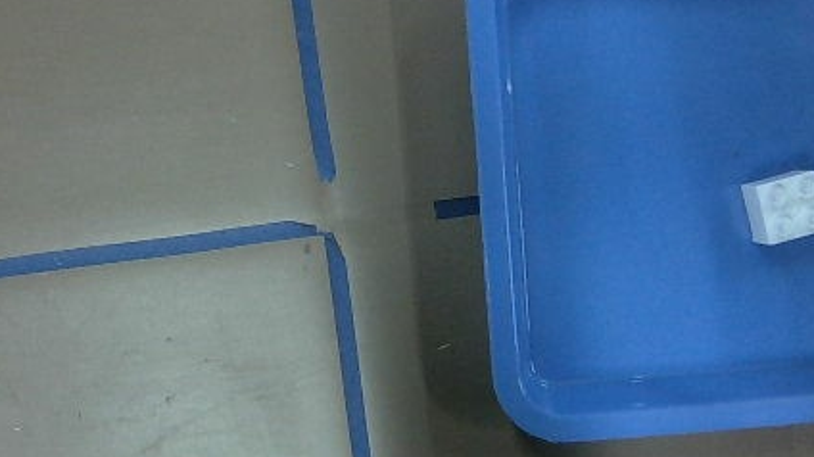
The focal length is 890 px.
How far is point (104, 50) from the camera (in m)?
0.474
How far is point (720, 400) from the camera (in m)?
0.460
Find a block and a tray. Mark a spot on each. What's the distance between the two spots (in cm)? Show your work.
Block: at (786, 204), depth ≈ 45.8 cm
Tray: at (670, 54), depth ≈ 47.2 cm
Gap across the image ≈ 9.7 cm
Depth gap = 47.2 − 45.8 = 1.4 cm
Distance = √(gap across the image² + depth gap²) = √(9.7² + 1.4²) = 9.8 cm
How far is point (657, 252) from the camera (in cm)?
48.0
